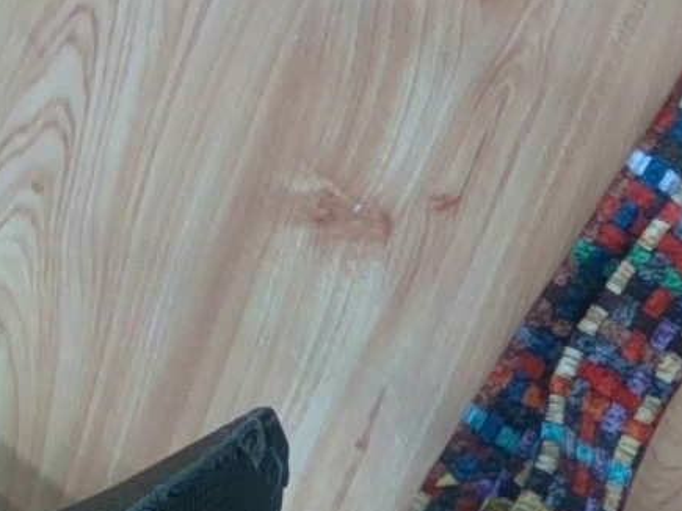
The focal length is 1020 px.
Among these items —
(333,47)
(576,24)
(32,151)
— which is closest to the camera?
(576,24)

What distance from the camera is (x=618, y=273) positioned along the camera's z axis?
270 millimetres

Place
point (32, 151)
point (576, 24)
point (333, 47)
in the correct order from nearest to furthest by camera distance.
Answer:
point (576, 24) → point (333, 47) → point (32, 151)

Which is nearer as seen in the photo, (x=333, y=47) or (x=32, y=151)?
(x=333, y=47)

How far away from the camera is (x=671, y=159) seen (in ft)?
0.867

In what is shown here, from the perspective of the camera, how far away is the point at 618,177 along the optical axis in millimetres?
274

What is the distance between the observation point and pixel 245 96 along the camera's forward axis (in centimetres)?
32.1

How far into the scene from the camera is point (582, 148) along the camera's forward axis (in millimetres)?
283

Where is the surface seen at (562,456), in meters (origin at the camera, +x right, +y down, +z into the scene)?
(0.061, 0.056, 0.276)

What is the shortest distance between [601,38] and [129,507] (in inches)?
8.31

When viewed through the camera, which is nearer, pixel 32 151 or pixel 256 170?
pixel 256 170

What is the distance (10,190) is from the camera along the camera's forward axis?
0.351 metres

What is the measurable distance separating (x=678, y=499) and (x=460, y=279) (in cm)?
9.0

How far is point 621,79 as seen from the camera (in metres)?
0.279

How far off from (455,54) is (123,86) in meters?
0.104

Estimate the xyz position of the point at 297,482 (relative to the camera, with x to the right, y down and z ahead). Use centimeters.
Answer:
(-1.2, 6.9, 32.0)

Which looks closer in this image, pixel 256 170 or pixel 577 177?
pixel 577 177

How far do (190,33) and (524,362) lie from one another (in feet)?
0.462

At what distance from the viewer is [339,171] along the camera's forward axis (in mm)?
311

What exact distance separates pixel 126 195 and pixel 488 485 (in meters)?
0.143

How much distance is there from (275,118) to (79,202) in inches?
2.74

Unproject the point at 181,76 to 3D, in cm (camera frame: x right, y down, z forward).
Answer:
(-4.5, -5.3, 32.8)

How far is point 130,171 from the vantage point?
33.6 cm
